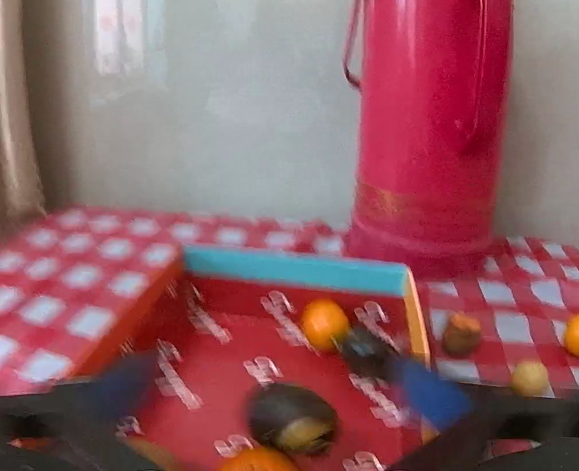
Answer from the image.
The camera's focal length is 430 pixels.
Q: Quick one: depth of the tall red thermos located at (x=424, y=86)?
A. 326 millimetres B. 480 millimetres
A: A
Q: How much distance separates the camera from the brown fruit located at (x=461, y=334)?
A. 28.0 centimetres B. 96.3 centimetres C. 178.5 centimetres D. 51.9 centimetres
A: A
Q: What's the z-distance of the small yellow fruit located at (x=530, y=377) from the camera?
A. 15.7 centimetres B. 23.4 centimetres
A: B
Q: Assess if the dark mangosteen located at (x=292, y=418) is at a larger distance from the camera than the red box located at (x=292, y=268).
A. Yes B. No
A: B
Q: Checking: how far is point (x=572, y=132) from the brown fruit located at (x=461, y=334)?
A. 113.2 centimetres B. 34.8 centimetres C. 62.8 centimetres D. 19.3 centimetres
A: B
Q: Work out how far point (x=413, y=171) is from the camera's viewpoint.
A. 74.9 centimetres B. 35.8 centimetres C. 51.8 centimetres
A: B
